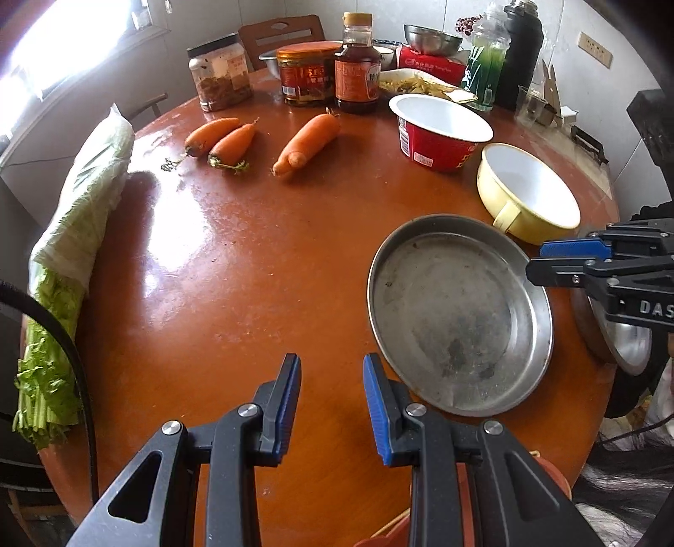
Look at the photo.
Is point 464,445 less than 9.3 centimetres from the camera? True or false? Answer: True.
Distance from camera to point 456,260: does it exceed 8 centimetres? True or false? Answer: True.
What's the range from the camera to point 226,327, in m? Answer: ~0.161 metres.
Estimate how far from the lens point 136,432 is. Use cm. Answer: ~12.5 centimetres.
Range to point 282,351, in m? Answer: ~0.154 metres.
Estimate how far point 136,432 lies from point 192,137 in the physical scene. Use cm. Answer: ~30.6 centimetres.
